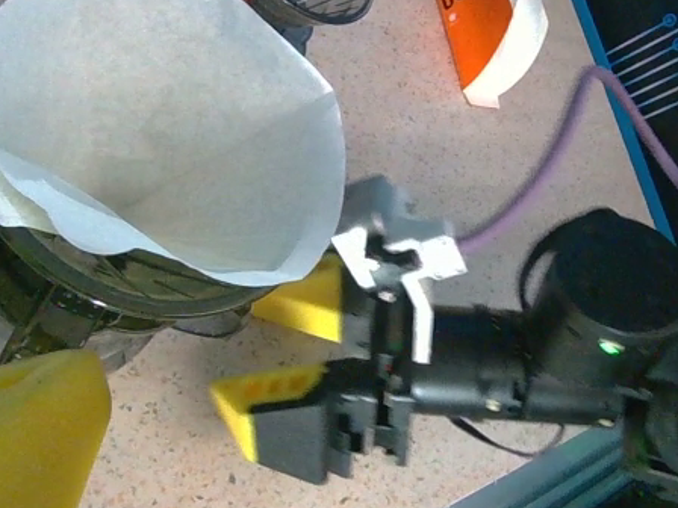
sideways offset the white paper coffee filter vs gripper
0.087 m left.

In the direction the fingers point, how far is the white paper coffee filter ahead of the jaws?
Around 0.121 m forward.

